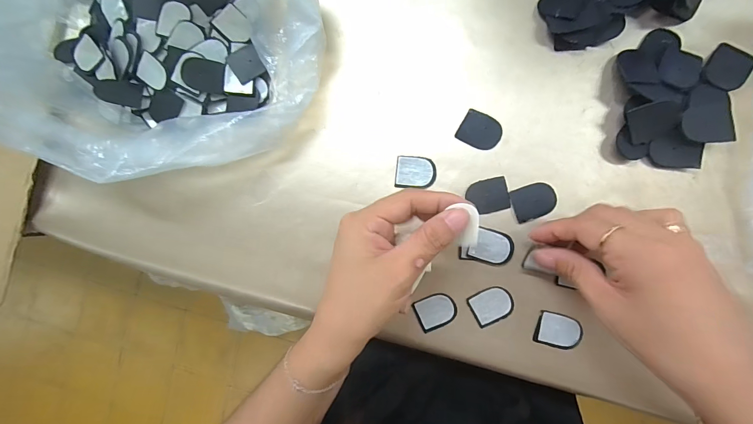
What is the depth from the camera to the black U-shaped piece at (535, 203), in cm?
27.1
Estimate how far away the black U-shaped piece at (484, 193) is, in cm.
27.7
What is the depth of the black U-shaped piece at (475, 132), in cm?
27.9
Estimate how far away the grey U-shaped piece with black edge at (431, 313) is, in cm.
28.6
